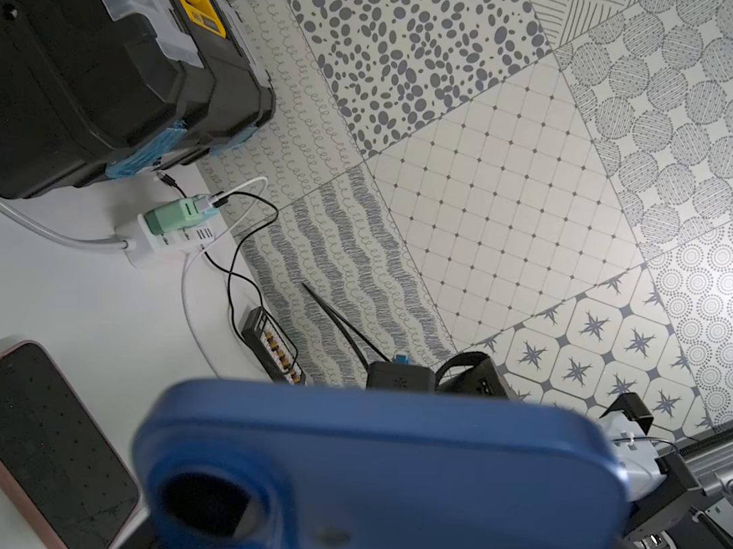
Lateral offset, tool tip to the pink-cased phone at <45, 434>? Answer in cm. Use signs: + is left. 21.8
